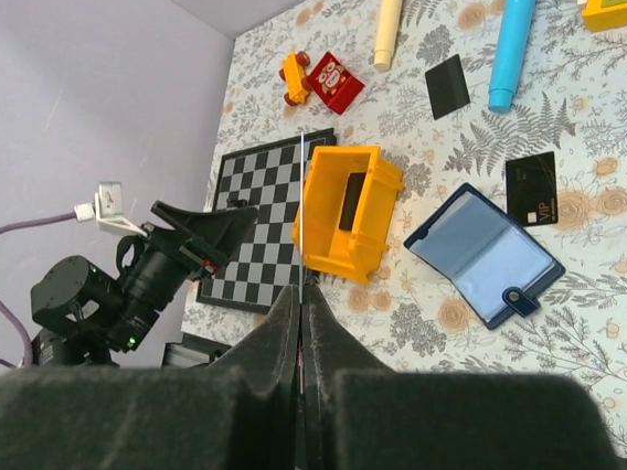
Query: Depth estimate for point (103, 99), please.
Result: About 85.0 cm.
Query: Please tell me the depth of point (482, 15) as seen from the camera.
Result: Around 59.1 cm.
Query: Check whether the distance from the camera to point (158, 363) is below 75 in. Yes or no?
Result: yes
